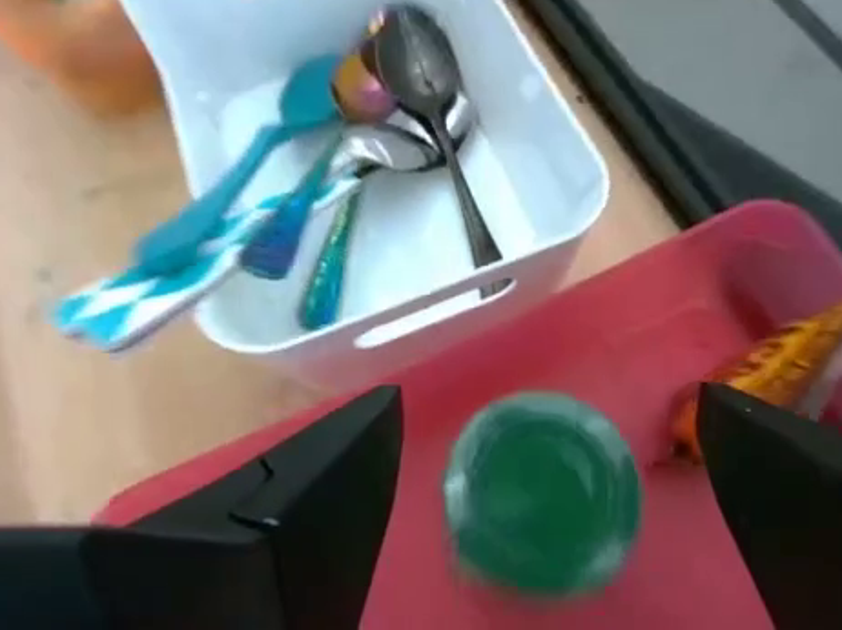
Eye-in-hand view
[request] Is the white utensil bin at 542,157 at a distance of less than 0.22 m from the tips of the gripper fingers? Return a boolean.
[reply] True
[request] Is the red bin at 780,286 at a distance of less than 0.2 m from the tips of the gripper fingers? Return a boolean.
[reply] True
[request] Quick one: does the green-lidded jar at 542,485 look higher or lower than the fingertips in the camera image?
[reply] Lower
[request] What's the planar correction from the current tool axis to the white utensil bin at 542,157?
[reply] Right 0.010 m, then up 0.027 m
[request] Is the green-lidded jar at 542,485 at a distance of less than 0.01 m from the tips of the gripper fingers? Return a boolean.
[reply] False
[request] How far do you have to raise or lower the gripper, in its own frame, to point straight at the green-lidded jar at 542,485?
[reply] Down 0.026 m
